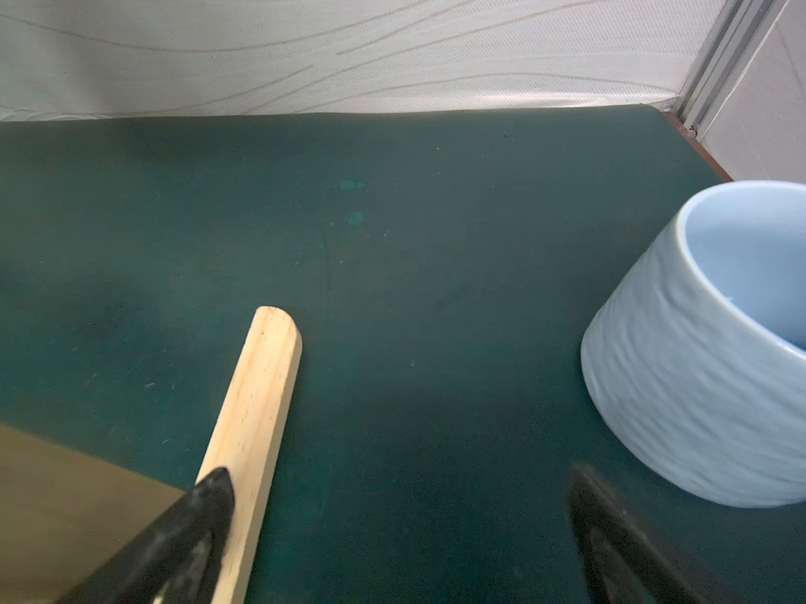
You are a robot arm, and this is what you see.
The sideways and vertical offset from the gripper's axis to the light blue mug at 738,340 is 11 centimetres to the right and 3 centimetres up.
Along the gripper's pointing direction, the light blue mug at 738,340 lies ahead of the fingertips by 3 centimetres.
